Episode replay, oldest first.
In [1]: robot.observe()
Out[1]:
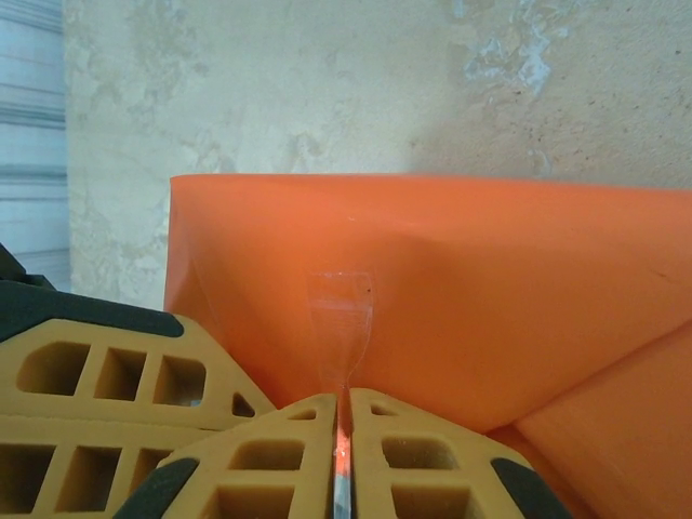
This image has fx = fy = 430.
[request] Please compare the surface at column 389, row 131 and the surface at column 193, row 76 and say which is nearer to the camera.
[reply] surface at column 389, row 131
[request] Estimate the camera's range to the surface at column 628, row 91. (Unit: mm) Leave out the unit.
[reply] 178
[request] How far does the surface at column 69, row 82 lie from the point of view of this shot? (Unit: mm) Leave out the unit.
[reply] 500
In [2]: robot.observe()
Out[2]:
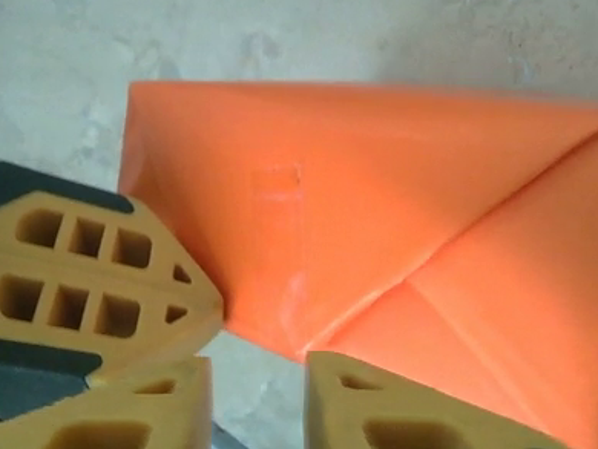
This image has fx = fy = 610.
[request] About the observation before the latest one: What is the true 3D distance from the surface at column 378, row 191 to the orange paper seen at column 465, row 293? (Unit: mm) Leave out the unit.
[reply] 27
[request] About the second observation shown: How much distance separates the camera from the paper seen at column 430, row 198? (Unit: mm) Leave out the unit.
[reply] 121
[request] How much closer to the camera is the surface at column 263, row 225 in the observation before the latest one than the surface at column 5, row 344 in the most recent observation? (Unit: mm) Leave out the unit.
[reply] 29
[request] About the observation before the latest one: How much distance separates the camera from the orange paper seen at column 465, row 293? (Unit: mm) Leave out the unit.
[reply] 77
